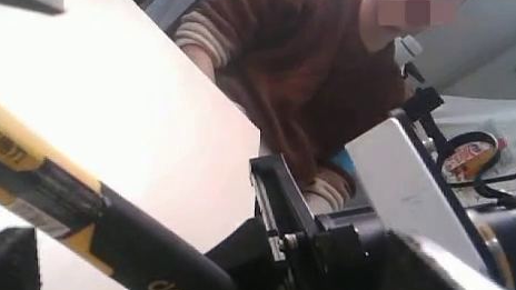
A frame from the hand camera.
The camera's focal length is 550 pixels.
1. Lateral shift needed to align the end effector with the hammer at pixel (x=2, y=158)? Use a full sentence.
In the left-right direction, the hammer at pixel (x=2, y=158) is displaced from the claw by 60 mm left.
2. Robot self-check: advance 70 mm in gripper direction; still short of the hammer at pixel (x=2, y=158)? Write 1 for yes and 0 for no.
0
